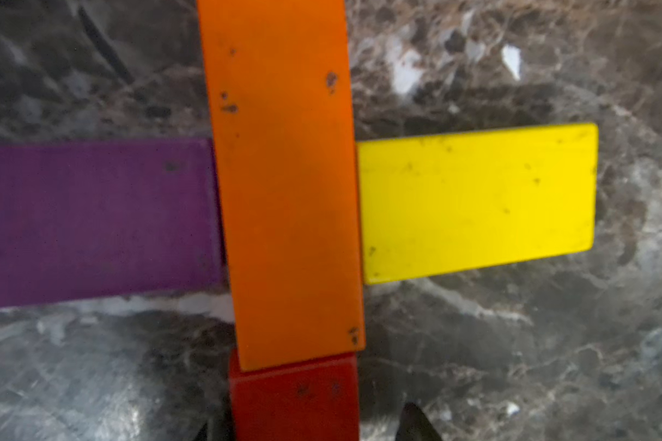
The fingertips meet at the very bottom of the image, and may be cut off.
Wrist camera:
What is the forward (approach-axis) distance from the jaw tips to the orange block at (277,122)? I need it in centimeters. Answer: 1.1 cm
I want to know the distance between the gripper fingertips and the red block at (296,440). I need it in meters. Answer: 0.013 m
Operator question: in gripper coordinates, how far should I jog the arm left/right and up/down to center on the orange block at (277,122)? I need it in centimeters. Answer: left 0.7 cm / up 7.0 cm
